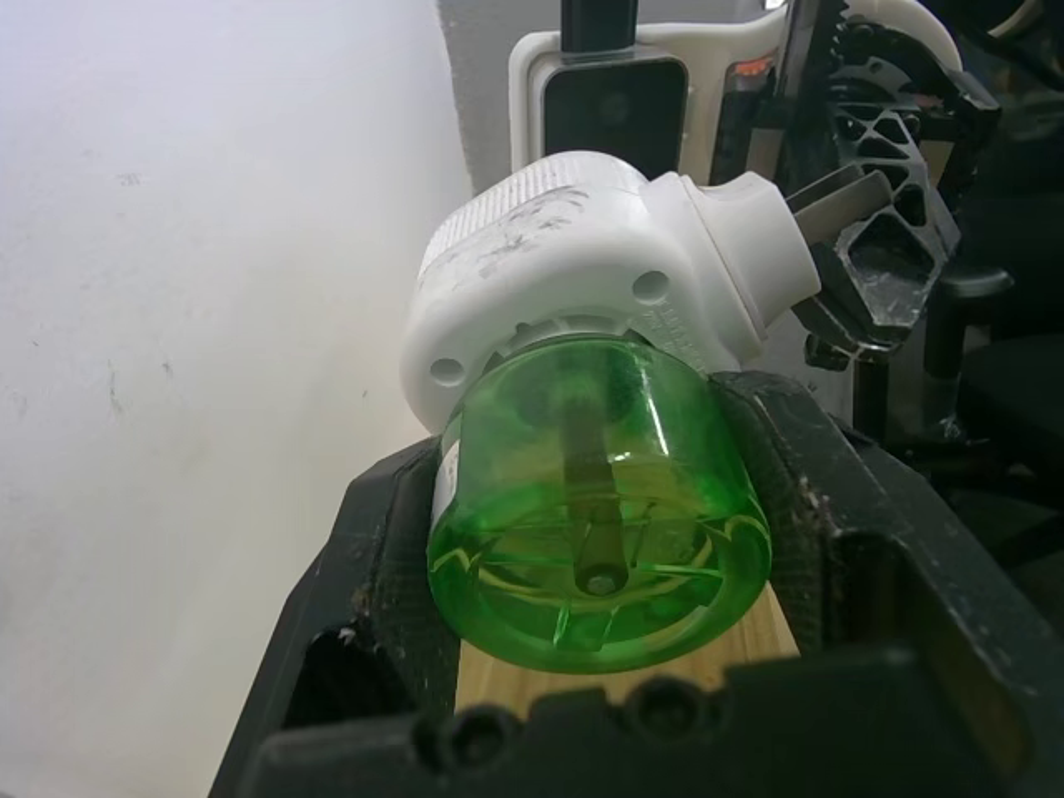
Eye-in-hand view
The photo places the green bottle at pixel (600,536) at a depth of 7.8 centimetres.
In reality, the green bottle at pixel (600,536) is 4.1 centimetres wide.
